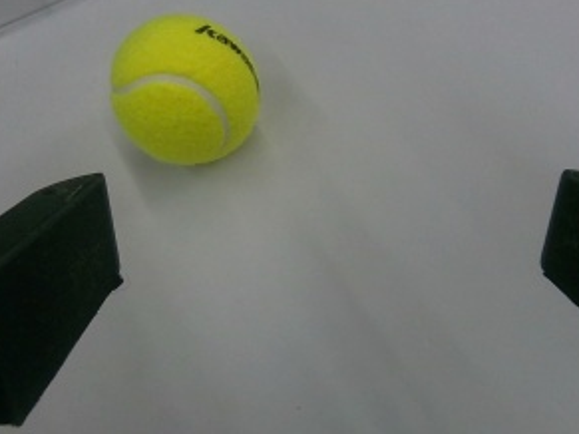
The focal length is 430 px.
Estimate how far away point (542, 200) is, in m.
0.205
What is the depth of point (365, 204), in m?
0.208
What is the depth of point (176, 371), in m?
0.179
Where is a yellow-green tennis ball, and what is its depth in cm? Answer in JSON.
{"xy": [186, 86], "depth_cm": 16.8}
